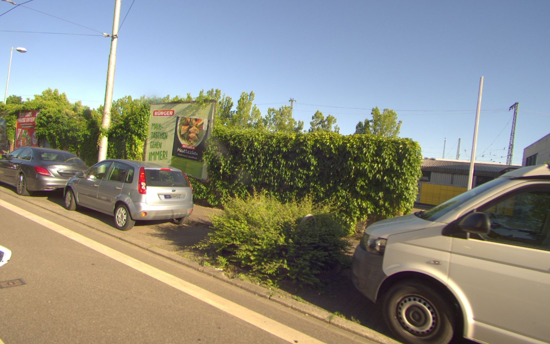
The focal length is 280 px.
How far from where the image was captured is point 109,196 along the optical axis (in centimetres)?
626

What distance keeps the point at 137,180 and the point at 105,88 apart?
892cm

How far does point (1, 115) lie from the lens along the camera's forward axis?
66.4ft

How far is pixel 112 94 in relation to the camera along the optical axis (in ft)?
41.3

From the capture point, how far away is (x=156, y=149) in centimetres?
1134

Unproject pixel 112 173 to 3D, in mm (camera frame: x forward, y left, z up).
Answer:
(6582, 3824, 138)

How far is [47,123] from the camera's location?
16017 millimetres

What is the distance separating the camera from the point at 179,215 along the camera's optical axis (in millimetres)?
6430

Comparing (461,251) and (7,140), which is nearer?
(461,251)

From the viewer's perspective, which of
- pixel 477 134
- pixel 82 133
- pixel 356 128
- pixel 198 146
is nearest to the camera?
pixel 198 146

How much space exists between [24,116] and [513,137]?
84370mm

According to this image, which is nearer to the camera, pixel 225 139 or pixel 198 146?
pixel 225 139

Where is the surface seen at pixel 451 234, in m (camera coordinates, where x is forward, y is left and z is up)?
(2.82, -1.75, -0.52)

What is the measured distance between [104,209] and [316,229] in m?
4.89

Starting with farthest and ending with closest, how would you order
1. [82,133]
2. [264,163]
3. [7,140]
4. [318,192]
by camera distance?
[7,140]
[82,133]
[264,163]
[318,192]

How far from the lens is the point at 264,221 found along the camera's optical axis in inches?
197

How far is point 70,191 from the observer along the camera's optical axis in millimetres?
7239

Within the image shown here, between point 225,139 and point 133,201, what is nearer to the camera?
point 133,201

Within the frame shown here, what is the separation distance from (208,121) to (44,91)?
76415 millimetres

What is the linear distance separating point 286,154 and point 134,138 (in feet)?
23.2

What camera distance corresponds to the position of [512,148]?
212 feet

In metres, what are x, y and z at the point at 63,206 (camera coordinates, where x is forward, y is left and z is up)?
(7.83, 5.89, -0.71)

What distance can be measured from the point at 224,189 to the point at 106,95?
7.73 m
